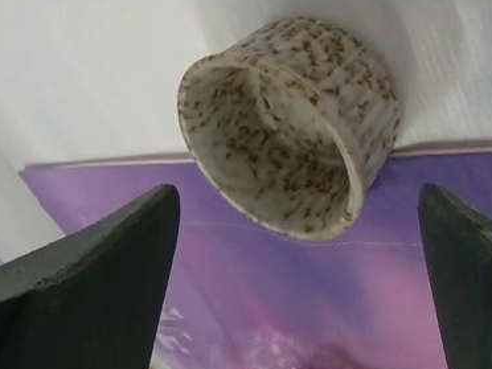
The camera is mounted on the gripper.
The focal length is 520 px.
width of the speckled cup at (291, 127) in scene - 67 millimeters
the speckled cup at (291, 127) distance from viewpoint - 197 millimeters
